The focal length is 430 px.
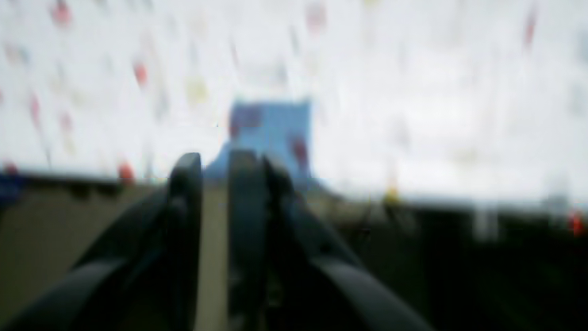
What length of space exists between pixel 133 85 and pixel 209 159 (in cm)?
6.2

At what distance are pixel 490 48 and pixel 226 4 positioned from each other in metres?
0.123

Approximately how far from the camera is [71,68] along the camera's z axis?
24.2 cm

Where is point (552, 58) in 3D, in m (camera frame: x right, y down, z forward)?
(0.101, -0.042, 0.195)

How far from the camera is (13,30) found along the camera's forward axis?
252mm

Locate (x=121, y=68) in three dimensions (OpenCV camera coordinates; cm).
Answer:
(-9.6, -5.4, 23.6)

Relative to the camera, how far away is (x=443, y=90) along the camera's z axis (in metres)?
0.202

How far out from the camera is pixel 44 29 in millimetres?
248

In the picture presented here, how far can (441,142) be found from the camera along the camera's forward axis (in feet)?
0.656

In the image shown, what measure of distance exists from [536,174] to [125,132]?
0.641 feet

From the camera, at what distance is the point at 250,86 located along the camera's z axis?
22.0 centimetres

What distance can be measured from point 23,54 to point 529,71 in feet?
0.872

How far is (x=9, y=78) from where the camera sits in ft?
0.819

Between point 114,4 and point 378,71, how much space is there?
0.150m

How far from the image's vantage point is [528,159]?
193mm

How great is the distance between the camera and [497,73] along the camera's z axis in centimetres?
19.9

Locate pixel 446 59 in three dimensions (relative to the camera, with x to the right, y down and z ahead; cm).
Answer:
(6.4, -4.5, 20.3)
